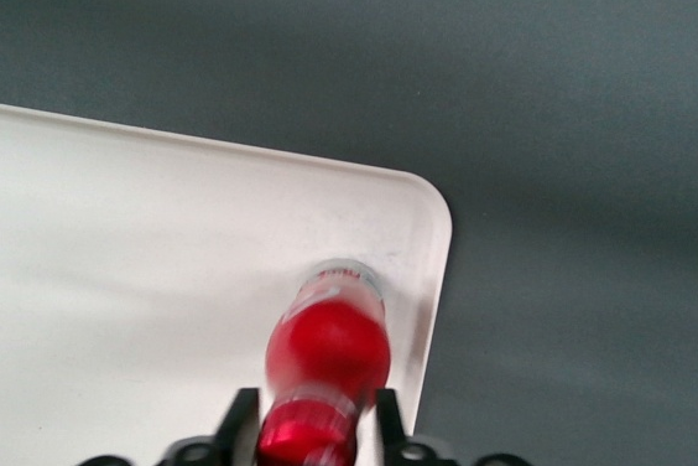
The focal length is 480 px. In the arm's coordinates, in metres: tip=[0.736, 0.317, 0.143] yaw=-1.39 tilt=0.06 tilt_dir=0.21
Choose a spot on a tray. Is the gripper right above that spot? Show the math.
Tray: pixel (124, 265)
Spot straight below the gripper: (309, 415)
Offset right in the picture ≈ -0.131 m
Offset up in the picture ≈ 0.034 m
Picture right, in the arm's axes = (cos(yaw), sin(yaw)) = (cos(-1.39), sin(-1.39)) = (0.180, -0.984)
Picture up, in the arm's axes = (-sin(yaw), cos(yaw)) = (0.984, 0.180)
Move = offset right × picture right + offset up × picture up = -0.131 × (0.180, -0.984) + 0.034 × (0.984, 0.180) = (0.010, 0.135) m
Target = tip + move = (0.736, 0.317) + (0.010, 0.135) = (0.746, 0.452) m
Length of the move = √(0.010² + 0.135²) = 0.135 m
Lined up (within 0.02 m)? 0.135 ≥ 0.02, so no
